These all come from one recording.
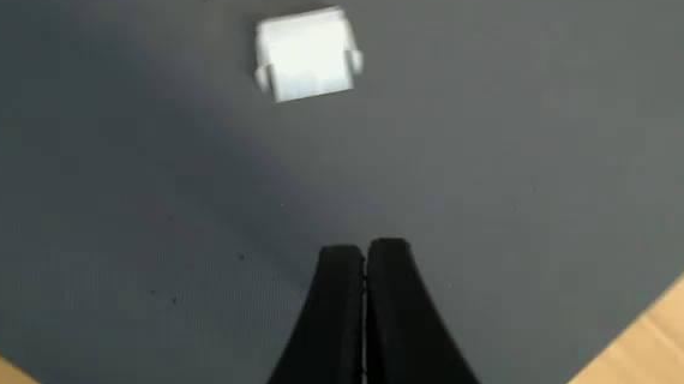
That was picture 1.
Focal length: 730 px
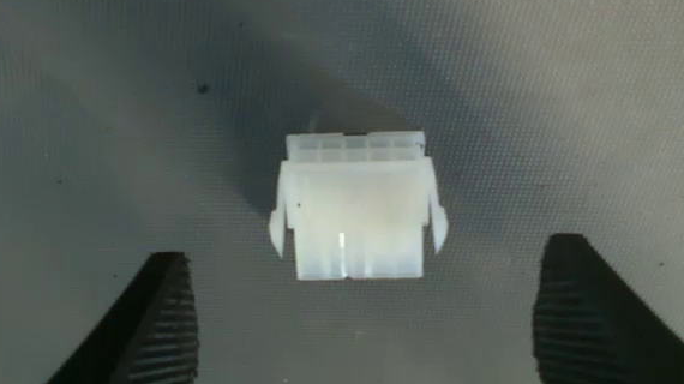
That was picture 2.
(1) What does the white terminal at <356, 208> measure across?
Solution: ~0.03 m
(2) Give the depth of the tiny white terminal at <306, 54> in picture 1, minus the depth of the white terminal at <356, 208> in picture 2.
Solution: 0.10 m
